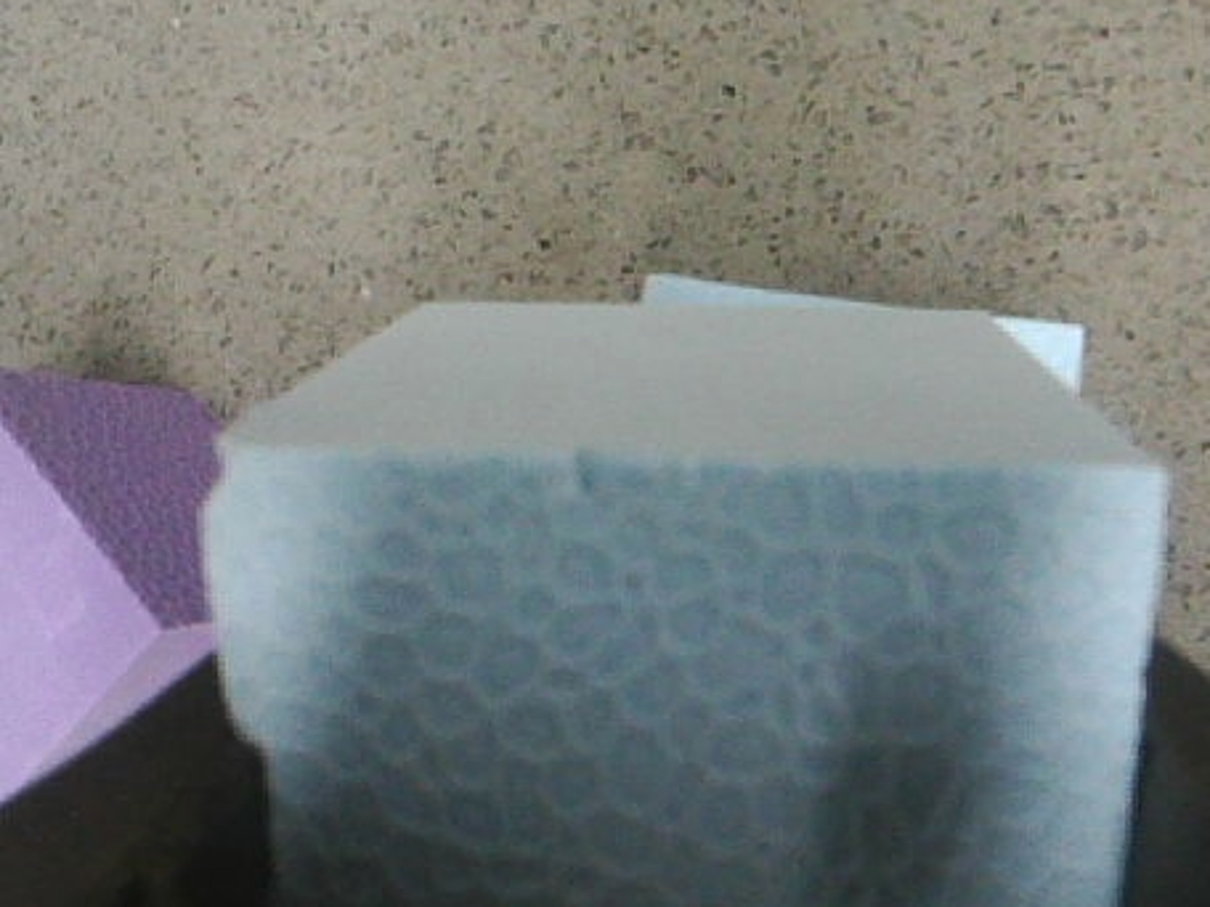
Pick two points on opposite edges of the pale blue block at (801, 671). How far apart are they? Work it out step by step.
Real size ≈ 5.7 cm
Edge pixels: (223, 668), (1141, 673)
Size in the image = sqrt((1141 - 223)^2 + (673 - 668)^2) = 918 px
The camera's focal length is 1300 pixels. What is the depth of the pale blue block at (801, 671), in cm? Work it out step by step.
Distance from the camera = focal length * real size / size in the image = 1300 * 5.7 / 918 = 8.1 cm
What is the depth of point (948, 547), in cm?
7.8
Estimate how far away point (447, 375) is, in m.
0.096
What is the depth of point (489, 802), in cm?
8.1
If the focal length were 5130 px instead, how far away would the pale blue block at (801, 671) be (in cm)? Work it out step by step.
Distance from the camera = focal length * real size / size in the image = 5130 * 5.7 / 918 = 31.9 cm
